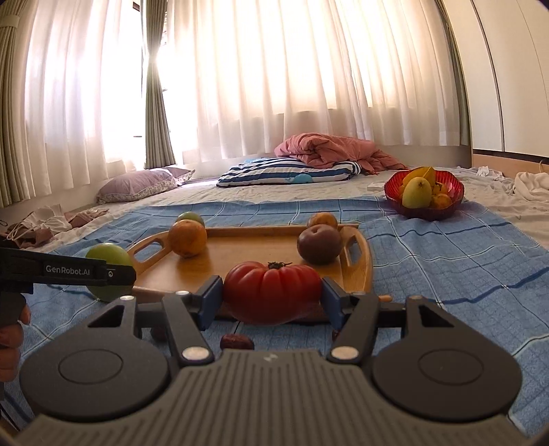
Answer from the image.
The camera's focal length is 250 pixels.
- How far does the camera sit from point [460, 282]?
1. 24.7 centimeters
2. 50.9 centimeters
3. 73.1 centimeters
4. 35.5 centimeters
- 1
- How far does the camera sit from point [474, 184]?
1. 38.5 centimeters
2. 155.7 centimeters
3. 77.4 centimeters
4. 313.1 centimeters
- 3
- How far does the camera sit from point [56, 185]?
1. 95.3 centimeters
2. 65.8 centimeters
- 1
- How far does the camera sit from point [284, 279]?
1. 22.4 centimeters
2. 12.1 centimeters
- 2
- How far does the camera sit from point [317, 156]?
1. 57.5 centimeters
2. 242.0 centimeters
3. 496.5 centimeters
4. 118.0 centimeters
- 4
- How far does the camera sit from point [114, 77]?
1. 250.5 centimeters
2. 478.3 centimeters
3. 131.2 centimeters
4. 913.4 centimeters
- 3
